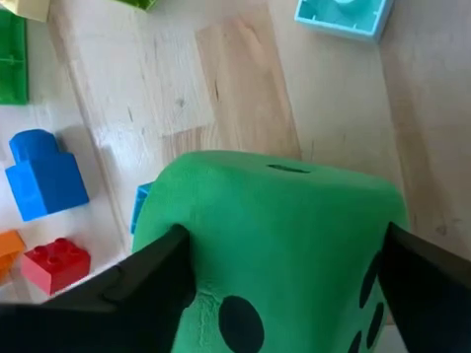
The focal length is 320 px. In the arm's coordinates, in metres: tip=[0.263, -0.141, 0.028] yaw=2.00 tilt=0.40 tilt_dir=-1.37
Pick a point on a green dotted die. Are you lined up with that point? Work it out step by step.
Green dotted die: at (273, 247)
Spot straight below the gripper: (284, 236)
Offset right in the image ≈ 0.007 m, ignoring height (the point only appears left of the landing spot because of the viewpoint)
Offset up in the image ≈ 0.012 m, ignoring height (the point only appears below the landing spot because of the viewpoint)
Image right, in the arm's axes = (cos(yaw), sin(yaw)) = (cos(2.00), sin(2.00)) = (-0.416, 0.909)
Image up, in the arm's axes = (-sin(yaw), cos(yaw)) = (-0.909, -0.416)
Move = offset right × image right + offset up × image up = 0.007 × (-0.416, 0.909) + 0.012 × (-0.909, -0.416) = (-0.014, 0.001) m
New position = tip + move = (0.263, -0.141) + (-0.014, 0.001) = (0.249, -0.140) m
Length of the move = √((-0.014)² + 0.001²) = 0.014 m
Lined up (within 0.02 m)? 0.014 < 0.02, so yes
